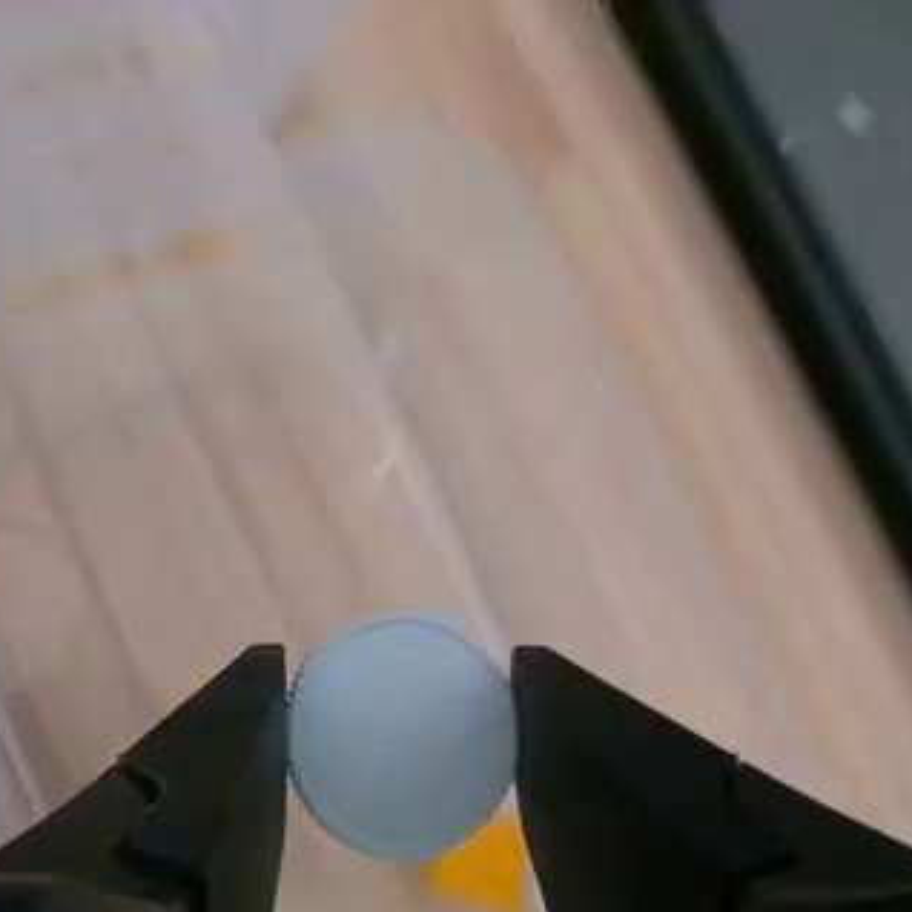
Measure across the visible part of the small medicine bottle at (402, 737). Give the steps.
Actual size ~ 2.7 cm
Edge pixels: (402, 618), (402, 858)
Apparent size = 858 - 618 = 240 px
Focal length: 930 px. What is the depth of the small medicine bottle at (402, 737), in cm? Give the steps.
Depth = focal length * actual size / apparent size = 930 * 2.7 / 240 = 10.5 cm
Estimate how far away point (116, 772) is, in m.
0.073
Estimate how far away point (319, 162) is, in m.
0.266
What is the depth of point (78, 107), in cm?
25.0
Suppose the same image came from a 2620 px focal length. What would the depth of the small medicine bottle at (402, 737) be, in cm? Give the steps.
Depth = focal length * actual size / apparent size = 2620 * 2.7 / 240 = 29.5 cm
